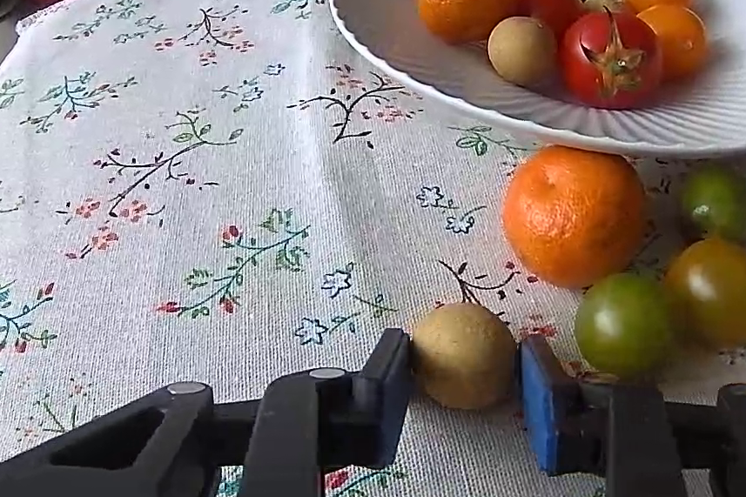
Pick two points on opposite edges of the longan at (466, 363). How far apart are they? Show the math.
Physical size ≈ 2.6 cm
Edge pixels: (460, 302), (472, 410)
Size in pixels = √((472 - 460)² + (410 - 302)²) = 109 px
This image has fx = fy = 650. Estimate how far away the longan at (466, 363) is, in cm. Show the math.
Distance = focal length × physical size / size in pixels = 650 × 2.6 / 109 = 15.5 cm
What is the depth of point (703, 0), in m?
0.282
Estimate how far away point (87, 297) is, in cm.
17.5
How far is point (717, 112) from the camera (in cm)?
21.4
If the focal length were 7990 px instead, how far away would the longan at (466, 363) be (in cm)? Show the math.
Distance = focal length × physical size / size in pixels = 7990 × 2.6 / 109 = 190.6 cm
